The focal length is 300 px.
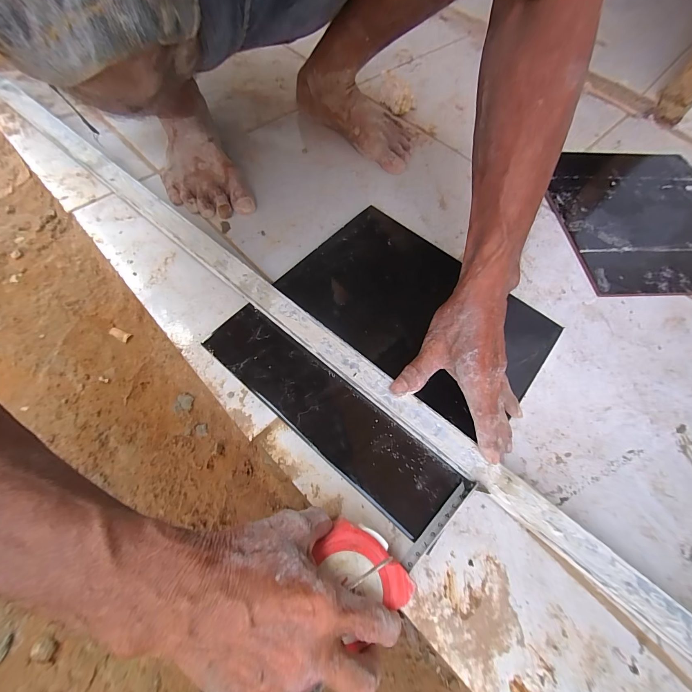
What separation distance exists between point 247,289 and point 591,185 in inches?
22.21

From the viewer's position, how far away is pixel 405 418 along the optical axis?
0.288 metres

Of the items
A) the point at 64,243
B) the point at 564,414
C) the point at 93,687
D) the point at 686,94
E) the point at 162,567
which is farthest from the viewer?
the point at 686,94

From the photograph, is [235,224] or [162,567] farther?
[235,224]

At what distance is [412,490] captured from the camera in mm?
275

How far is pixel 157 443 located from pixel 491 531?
333mm

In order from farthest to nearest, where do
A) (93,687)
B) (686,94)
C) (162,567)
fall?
1. (686,94)
2. (93,687)
3. (162,567)

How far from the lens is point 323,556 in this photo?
217 millimetres

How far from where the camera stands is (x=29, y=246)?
400 mm

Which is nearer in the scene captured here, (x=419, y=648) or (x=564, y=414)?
(x=419, y=648)

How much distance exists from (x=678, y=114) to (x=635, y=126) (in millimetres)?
61

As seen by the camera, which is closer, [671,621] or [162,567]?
[162,567]

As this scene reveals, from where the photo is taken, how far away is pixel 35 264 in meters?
0.390

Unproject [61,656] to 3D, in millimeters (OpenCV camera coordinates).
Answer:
(-225, 245, 234)

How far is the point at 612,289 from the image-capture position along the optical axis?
1.309ft

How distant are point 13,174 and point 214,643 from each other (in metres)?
0.667

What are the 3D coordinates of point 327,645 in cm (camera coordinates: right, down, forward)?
(-1.1, 16.5, 16.5)

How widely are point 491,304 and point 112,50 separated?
0.913 feet

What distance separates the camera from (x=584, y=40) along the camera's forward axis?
210 millimetres

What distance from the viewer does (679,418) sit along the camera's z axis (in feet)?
1.093

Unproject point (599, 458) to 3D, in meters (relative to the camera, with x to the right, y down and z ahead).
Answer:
(0.259, 0.115, 0.310)

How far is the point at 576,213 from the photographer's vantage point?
0.458 meters

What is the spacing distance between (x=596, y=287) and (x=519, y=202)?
253mm
